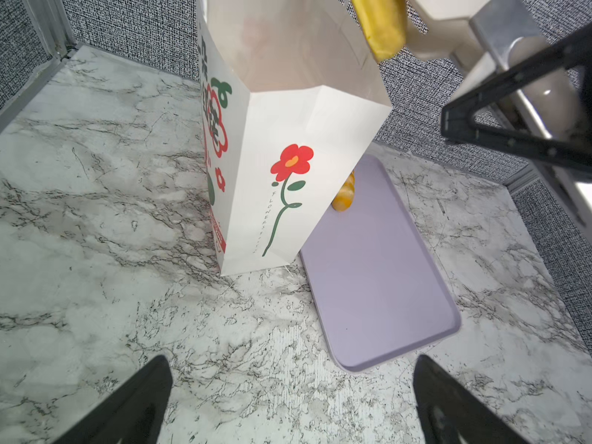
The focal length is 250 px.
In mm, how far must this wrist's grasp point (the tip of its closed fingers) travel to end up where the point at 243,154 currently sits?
132

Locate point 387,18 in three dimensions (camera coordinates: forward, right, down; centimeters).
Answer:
(14.4, 5.1, -10.7)

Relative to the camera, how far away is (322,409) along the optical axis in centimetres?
31.4

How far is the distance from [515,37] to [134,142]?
18.69 inches

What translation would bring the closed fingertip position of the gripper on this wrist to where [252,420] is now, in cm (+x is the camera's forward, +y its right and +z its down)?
(19.1, -4.8, 16.4)

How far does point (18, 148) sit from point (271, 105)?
1.395 ft

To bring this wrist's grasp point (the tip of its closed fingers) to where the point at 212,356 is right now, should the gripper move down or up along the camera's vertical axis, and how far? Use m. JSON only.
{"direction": "down", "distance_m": 0.103}

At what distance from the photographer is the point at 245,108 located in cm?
14.8

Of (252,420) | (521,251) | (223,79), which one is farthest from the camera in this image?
(521,251)

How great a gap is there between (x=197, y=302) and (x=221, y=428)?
0.446 ft

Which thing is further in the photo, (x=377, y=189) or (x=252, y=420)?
(x=377, y=189)

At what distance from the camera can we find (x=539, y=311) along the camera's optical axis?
21.16 inches

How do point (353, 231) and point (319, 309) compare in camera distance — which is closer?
point (319, 309)

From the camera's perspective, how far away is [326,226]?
454mm

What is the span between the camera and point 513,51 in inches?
4.69

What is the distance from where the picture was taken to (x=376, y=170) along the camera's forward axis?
58.1 centimetres

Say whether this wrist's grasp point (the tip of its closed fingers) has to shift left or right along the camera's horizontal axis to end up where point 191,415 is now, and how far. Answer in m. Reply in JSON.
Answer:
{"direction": "left", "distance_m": 0.113}

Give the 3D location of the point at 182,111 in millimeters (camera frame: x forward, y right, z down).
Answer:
(481, -221, -200)

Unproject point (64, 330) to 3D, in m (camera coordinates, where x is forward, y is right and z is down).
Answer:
(0.267, -0.257, 0.113)

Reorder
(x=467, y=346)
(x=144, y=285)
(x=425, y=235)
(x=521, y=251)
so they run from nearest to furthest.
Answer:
(x=144, y=285)
(x=467, y=346)
(x=425, y=235)
(x=521, y=251)

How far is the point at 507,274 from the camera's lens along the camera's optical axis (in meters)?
0.563

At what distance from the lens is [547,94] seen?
11.6cm

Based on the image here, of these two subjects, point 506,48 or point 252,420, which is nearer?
point 506,48

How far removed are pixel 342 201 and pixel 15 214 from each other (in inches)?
18.42

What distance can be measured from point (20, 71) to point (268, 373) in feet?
2.126

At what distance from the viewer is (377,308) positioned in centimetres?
40.8

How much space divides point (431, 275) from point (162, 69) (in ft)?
2.193
